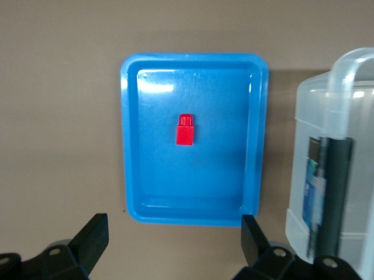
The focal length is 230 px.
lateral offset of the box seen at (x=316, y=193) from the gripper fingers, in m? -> Something like 0.182 m to the right.
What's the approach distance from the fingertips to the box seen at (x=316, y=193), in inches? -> 5.5 in.
